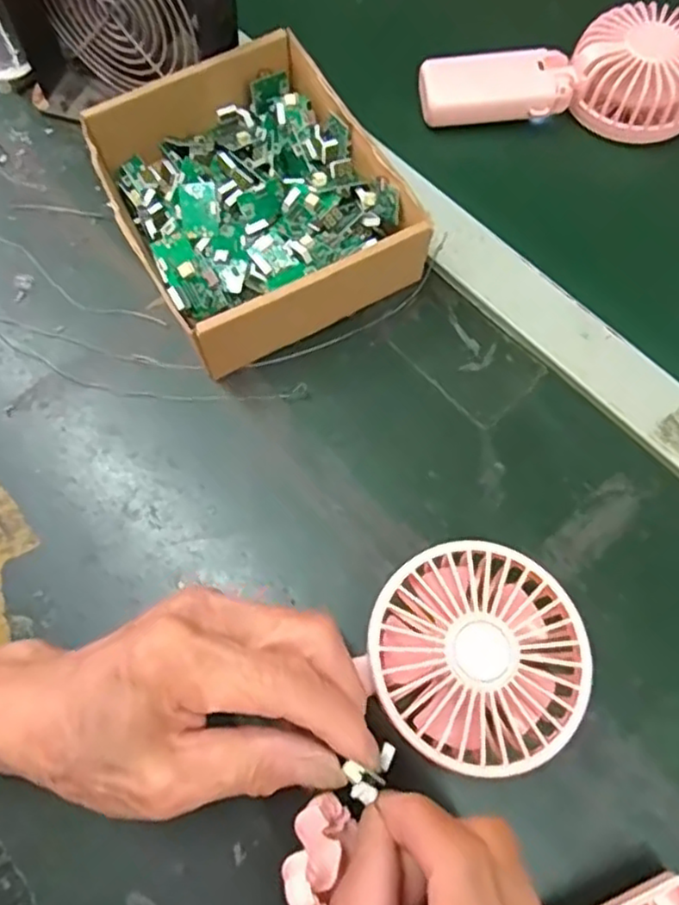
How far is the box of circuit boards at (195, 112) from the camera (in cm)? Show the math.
Endpoints: (190, 65), (323, 330)
Physical size ≈ 16.9 cm
Apparent size = √((323 − 190)² + (330 − 65)²) = 297 px
Focal length ≈ 670 px
Depth = focal length × physical size / apparent size = 670 × 16.9 / 297 = 38.1 cm
